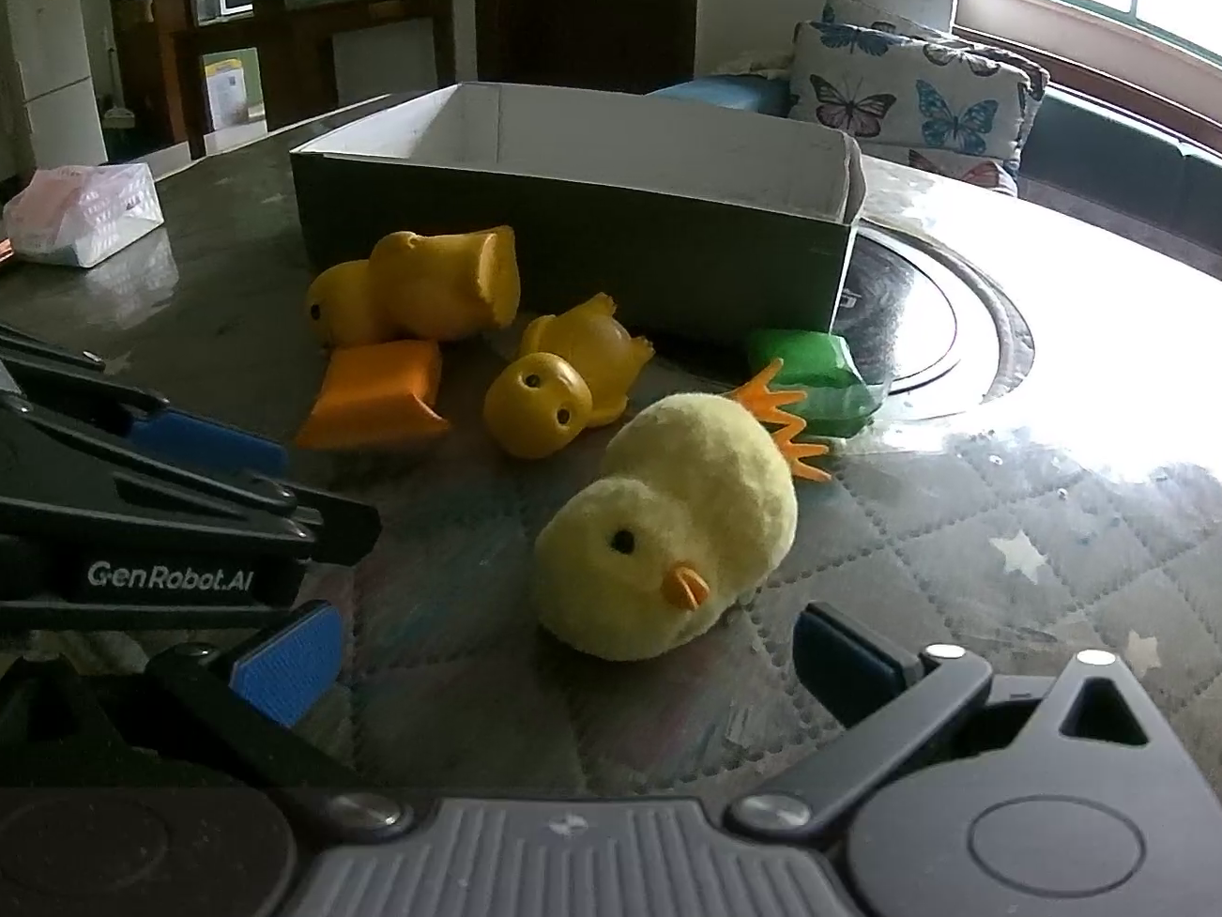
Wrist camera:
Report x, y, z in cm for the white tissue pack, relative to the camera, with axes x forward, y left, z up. [38.6, 34.3, 15.2]
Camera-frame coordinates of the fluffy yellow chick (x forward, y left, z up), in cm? [15.5, -2.2, -1.9]
